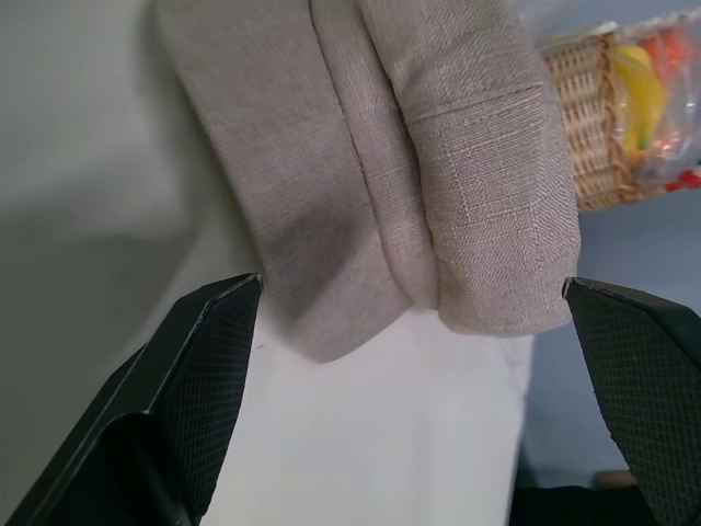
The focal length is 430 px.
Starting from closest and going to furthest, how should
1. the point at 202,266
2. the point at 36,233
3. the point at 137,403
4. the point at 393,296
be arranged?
the point at 137,403
the point at 36,233
the point at 202,266
the point at 393,296

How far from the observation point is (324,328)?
0.155 metres

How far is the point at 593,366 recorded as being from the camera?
9.3 cm

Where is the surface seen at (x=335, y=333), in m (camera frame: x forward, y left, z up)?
(0.160, 0.004, -0.026)

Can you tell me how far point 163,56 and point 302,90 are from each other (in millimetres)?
46

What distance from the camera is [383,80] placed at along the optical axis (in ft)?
0.515

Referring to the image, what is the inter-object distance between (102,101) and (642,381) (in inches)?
5.27

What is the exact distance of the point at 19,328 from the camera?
8.6 centimetres

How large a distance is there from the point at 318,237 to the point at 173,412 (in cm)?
9.4

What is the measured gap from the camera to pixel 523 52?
14.1cm

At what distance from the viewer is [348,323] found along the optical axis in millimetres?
166

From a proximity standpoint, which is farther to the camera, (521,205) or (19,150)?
(521,205)

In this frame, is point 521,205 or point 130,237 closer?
point 130,237

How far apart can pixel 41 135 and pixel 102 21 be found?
38 millimetres

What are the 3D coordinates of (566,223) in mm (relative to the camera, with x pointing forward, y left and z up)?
(164, -85, 15)

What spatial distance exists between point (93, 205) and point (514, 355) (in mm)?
358

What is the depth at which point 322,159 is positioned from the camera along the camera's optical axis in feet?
0.494

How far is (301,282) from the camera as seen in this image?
145 mm

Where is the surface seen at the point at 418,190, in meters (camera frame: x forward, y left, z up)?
(0.172, -0.029, 0.029)

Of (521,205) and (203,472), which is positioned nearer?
(203,472)

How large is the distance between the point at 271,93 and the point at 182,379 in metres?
0.105

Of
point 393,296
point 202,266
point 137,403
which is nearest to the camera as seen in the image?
point 137,403

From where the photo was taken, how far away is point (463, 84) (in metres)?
0.142
